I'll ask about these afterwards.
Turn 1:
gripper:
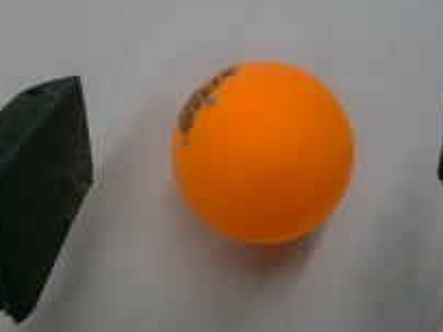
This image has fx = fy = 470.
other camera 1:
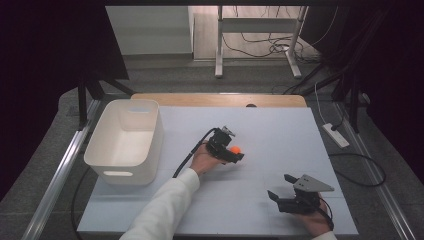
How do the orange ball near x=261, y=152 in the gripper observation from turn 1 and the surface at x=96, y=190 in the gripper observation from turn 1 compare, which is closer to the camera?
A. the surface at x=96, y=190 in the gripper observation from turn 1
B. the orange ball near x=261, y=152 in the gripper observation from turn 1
B
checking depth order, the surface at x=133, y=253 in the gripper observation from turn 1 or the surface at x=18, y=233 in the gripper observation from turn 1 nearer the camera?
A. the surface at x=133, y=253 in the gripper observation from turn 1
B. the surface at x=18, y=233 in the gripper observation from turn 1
B
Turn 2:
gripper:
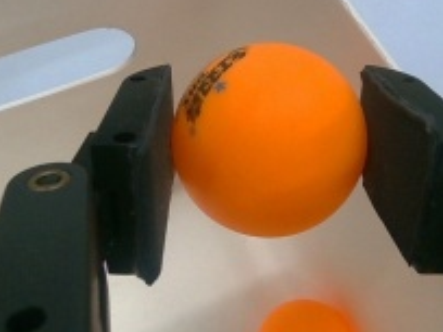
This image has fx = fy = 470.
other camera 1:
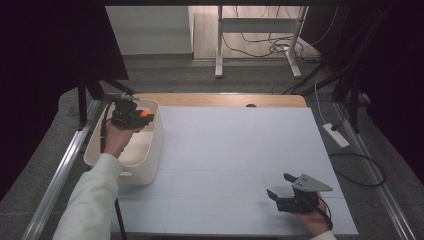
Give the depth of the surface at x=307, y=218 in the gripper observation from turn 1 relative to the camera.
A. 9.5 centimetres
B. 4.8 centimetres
A
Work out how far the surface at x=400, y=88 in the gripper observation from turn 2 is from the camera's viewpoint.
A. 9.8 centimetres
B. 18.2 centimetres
A
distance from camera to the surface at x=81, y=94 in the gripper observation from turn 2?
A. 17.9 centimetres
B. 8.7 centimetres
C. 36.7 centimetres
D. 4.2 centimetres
A
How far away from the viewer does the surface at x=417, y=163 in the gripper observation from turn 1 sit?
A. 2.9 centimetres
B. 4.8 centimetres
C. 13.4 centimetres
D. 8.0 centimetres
C
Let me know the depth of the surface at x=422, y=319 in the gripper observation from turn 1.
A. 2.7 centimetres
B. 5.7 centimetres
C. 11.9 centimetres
C
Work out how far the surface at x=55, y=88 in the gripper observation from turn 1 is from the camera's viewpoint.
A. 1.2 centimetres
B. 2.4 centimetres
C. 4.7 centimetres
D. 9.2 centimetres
D
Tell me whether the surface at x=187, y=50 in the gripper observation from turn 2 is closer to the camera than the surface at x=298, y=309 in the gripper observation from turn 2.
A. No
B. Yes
B
